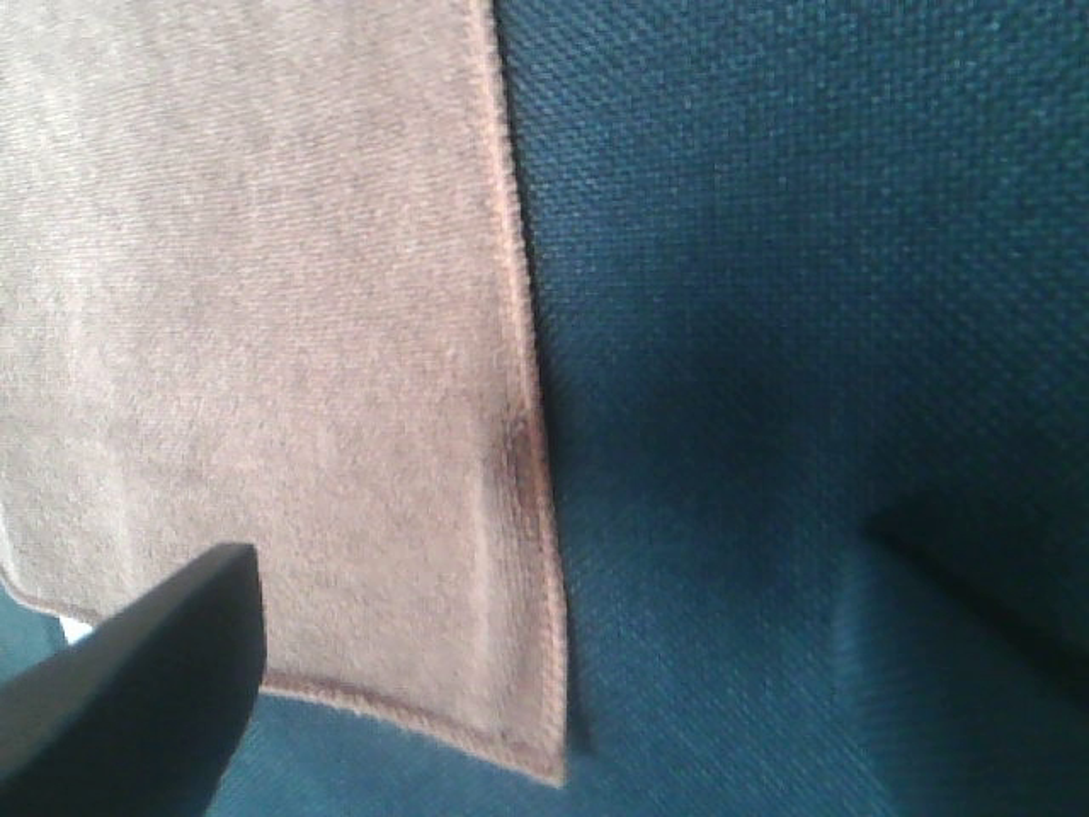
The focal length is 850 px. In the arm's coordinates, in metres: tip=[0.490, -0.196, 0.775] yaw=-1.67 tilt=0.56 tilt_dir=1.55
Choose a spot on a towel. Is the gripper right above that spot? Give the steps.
Towel: at (256, 307)
Spot straight below the gripper: (629, 513)
Gap right in the picture ≈ -0.086 m
Gap up in the picture ≈ 0.020 m
Picture right, in the arm's axes = (cos(yaw), sin(yaw)) = (cos(-1.67), sin(-1.67)) = (-0.099, -0.995)
Picture up, in the arm's axes = (-sin(yaw), cos(yaw)) = (0.995, -0.099)
Move = gap right × picture right + gap up × picture up = -0.086 × (-0.099, -0.995) + 0.020 × (0.995, -0.099) = (0.028, 0.084) m
Goal = tip + move = (0.490, -0.196) + (0.028, 0.084) = (0.518, -0.112) m
Distance to move = √(0.028² + 0.084²) = 0.089 m
Lined up (within 0.02 m)? 0.089 ≥ 0.02, so no
